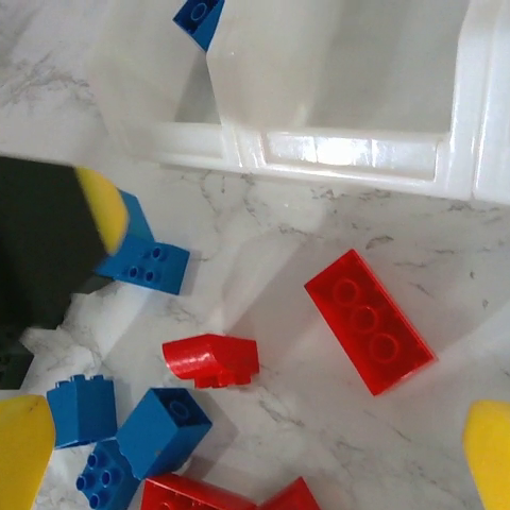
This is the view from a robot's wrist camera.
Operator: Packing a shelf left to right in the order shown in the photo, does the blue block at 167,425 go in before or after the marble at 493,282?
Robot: before
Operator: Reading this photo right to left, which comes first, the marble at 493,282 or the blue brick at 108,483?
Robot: the marble
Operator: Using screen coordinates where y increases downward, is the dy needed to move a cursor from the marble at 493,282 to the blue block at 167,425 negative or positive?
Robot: positive
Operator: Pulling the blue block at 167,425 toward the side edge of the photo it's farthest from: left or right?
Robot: right
